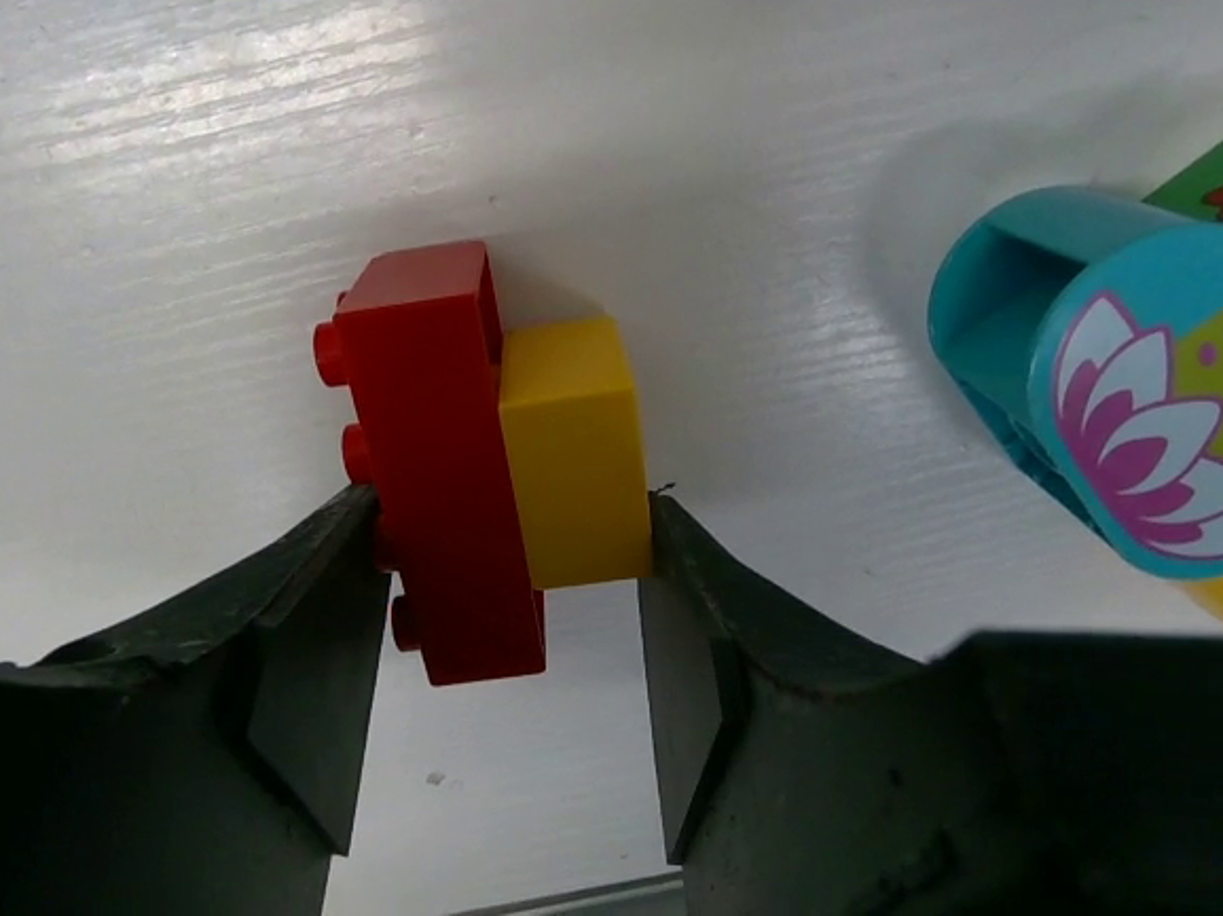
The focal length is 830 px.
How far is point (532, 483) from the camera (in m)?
0.121
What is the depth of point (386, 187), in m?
0.133
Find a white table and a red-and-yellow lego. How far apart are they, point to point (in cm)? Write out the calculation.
White table: at (191, 155), depth ≈ 13.0 cm
Red-and-yellow lego: at (475, 460), depth ≈ 11.9 cm
Difference across the image ≈ 6.6 cm
Depth difference = 13.0 - 11.9 = 1.1 cm
Straight-line distance = √(difference across the image² + depth difference²) = √(6.6² + 1.1²) = 6.7 cm
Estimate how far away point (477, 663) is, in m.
0.135
